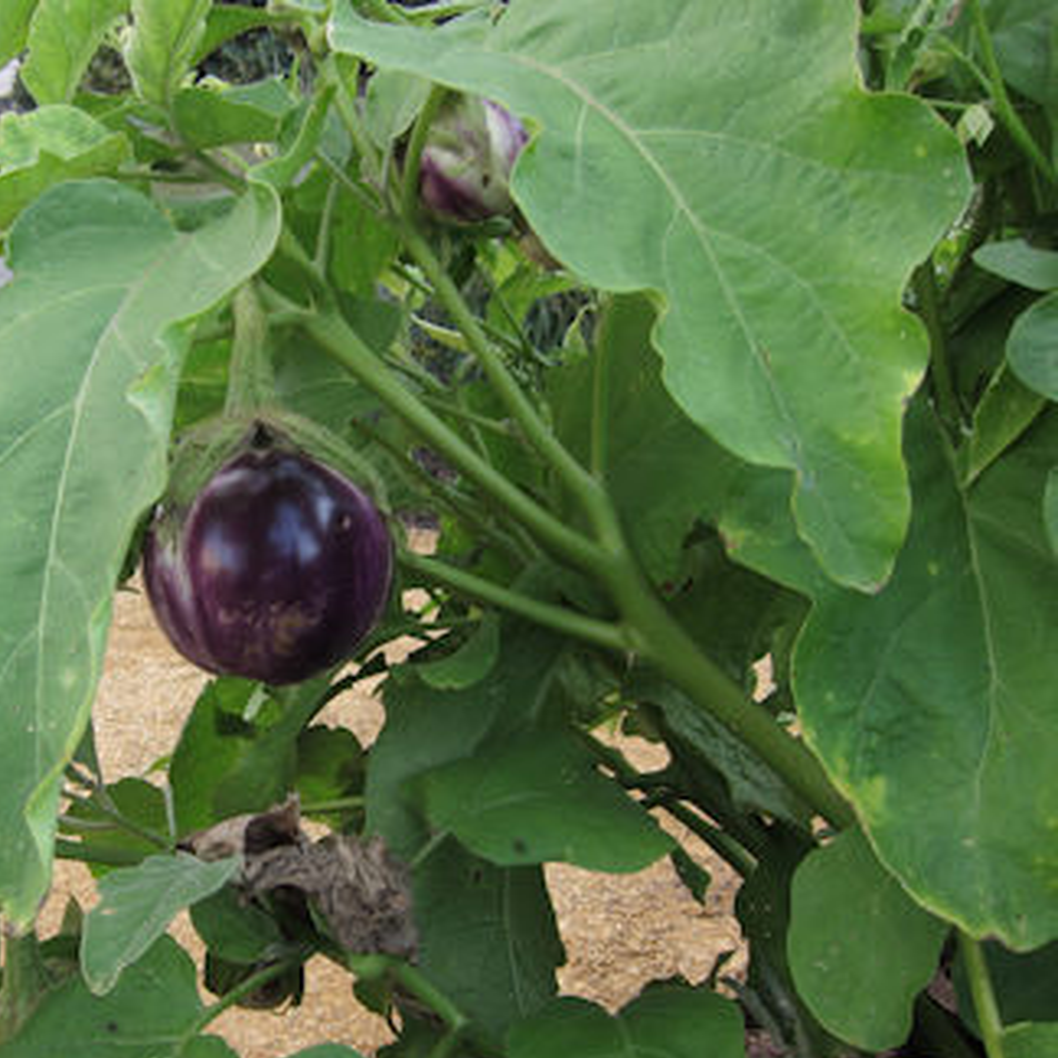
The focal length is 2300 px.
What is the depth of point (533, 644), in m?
0.930
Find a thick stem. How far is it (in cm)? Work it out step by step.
Location: (517, 602)
Edge pixels: (396, 556), (625, 644)
Apparent size = √((625 - 396)² + (644 - 556)²) = 245 px
Physical size ≈ 9.0 cm
Distance from the camera = focal length · physical size / apparent size = 2300 · 9.0 / 245 = 84.5 cm
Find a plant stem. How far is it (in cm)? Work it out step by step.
Location: (448, 439)
Edge pixels: (308, 315), (592, 569)
Apparent size = √((592 - 308)² + (569 - 315)²) = 381 px
Physical size ≈ 13.0 cm
Distance from the camera = focal length · physical size / apparent size = 2300 · 13.0 / 381 = 78.5 cm
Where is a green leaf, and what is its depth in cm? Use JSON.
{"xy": [21, 511], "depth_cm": 67.7}
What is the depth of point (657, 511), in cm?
88.6
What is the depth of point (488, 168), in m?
0.811
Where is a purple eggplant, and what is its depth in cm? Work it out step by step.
Location: (269, 566)
Edge pixels: (161, 625), (377, 507)
Apparent size = √((377 - 161)² + (625 - 507)²) = 246 px
Physical size ≈ 8.2 cm
Distance from the camera = focal length · physical size / apparent size = 2300 · 8.2 / 246 = 76.7 cm
